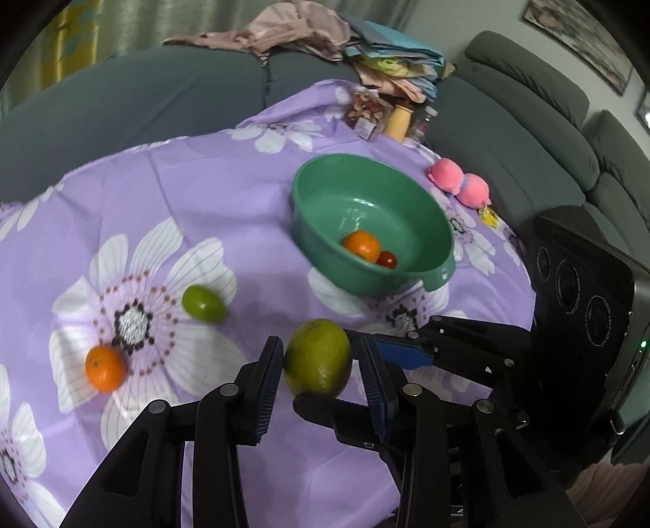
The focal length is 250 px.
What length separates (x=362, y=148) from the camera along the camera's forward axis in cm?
47.0

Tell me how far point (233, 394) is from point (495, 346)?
0.466 feet

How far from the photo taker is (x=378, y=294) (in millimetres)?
260

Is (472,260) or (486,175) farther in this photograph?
(486,175)

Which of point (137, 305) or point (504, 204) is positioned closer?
point (137, 305)

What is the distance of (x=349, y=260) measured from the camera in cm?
21.9

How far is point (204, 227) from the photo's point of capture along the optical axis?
0.833ft

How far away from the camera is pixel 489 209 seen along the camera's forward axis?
0.598m

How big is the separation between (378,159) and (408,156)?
155mm

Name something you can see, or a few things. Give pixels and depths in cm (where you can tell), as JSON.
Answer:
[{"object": "pink plush toy", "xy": [459, 184], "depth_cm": 52.6}, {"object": "bottle", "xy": [398, 120], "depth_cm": 62.0}, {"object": "green bowl", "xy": [406, 195], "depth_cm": 34.2}, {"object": "large yellow-green fruit", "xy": [318, 358], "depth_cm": 10.9}, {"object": "small green fruit", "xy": [202, 304], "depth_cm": 20.5}, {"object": "orange", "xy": [105, 368]}]

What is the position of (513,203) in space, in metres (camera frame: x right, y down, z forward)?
(0.559, -0.220, 0.558)

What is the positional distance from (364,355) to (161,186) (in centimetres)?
35.8

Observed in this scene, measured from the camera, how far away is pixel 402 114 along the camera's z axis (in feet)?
1.982

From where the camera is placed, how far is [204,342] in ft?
0.690

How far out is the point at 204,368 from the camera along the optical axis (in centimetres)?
19.8

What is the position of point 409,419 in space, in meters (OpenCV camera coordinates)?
(0.028, 0.045, 0.068)

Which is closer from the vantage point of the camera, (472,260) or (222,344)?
(222,344)

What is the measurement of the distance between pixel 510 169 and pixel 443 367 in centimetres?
74.6
